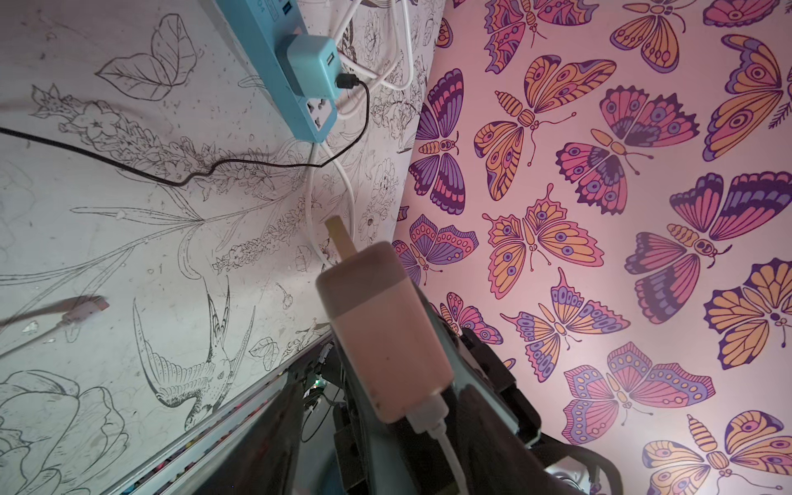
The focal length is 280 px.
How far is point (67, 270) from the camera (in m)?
0.171
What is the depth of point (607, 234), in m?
0.597
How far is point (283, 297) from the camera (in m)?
0.374
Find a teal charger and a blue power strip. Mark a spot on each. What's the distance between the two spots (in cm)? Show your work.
Teal charger: at (312, 52), depth ≈ 21.7 cm
Blue power strip: at (262, 21), depth ≈ 21.2 cm
Offset across the image ≈ 4.1 cm
Depth offset = 21.7 − 21.2 = 0.5 cm
Straight-line distance = √(offset across the image² + depth offset²) = √(4.1² + 0.5²) = 4.1 cm
